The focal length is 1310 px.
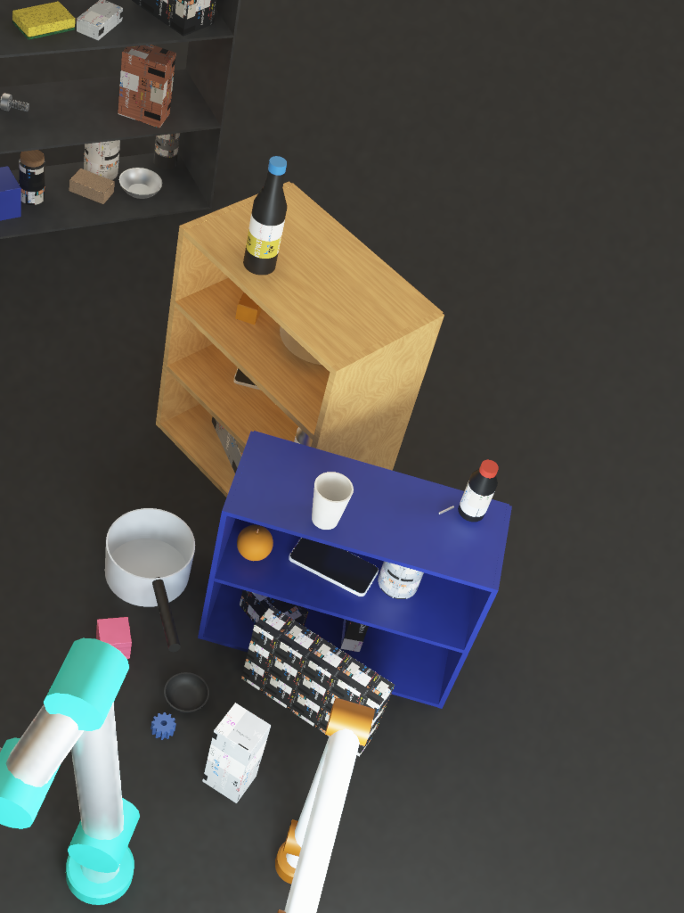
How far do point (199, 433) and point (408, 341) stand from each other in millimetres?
643

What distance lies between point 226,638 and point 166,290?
98.5 cm

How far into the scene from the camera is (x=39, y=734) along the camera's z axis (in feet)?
5.76

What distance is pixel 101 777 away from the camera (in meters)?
1.88

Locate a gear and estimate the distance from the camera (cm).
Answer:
(163, 726), 235.1 cm

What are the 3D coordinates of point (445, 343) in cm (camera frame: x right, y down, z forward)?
(25.2, -27.3, 318.6)

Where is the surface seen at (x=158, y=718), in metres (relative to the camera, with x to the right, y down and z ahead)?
(-0.329, 0.470, 2.360)

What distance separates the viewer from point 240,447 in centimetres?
272.8

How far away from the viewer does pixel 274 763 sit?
2.37 m

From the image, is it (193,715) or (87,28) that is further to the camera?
(87,28)

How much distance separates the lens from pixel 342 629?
2576 millimetres

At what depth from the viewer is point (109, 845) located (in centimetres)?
201.6

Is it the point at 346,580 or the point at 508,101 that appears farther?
the point at 508,101

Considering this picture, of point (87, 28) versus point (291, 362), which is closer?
point (291, 362)

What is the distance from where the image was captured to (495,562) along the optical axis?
225.8 cm

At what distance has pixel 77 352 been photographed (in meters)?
2.94

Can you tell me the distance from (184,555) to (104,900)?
28.12 inches

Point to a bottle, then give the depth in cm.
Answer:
(267, 221), 229.6 cm

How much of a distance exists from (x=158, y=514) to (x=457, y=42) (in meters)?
2.20
